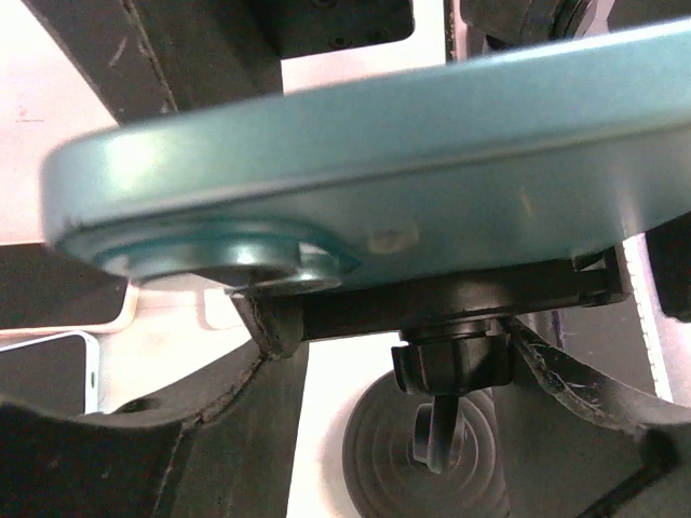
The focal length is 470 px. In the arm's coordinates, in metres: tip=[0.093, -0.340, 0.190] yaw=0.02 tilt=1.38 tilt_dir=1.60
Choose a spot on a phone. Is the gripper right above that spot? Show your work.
Phone: at (24, 291)
Where the gripper would land: (414, 413)
Offset right in the image ~ -0.286 m
Offset up in the image ~ 0.086 m
Image right, in the arm's axes = (cos(yaw), sin(yaw)) = (cos(0.02), sin(0.02)) = (1.000, 0.020)
Image up, in the arm's axes = (-sin(yaw), cos(yaw)) = (-0.020, 1.000)
Move = offset right * image right + offset up * image up = -0.286 * (1.000, 0.020) + 0.086 * (-0.020, 1.000) = (-0.288, 0.080) m
New position = tip + move = (0.093, -0.340) + (-0.288, 0.080) = (-0.195, -0.260) m
Length of the move = sqrt((-0.288)**2 + 0.080**2) = 0.299 m
Lined up (within 0.02 m)? 0.299 >= 0.02, so no
